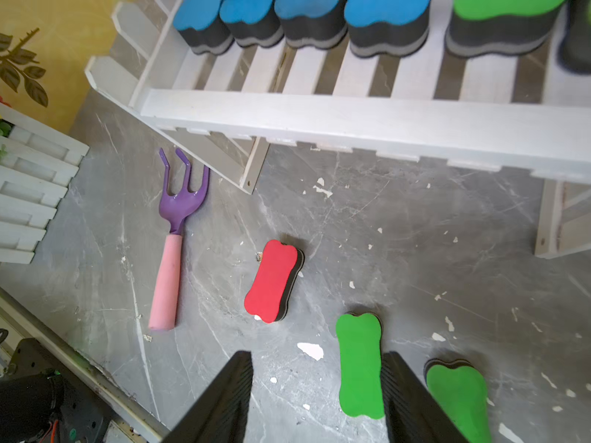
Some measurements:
The point at (480, 260) — depth?
20.0 centimetres
Quick one: depth of the point at (188, 137)?
21.8 centimetres
Estimate how far from the lens the point at (143, 311) is.
32.1 centimetres
please estimate depth for the point at (50, 186)
42.4 centimetres
Distance of the point at (143, 311) relative to the point at (188, 137)?
22.3 centimetres
